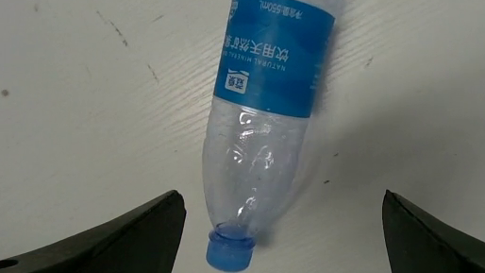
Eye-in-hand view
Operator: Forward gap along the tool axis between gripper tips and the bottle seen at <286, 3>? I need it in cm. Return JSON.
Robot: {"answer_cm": 10.8}
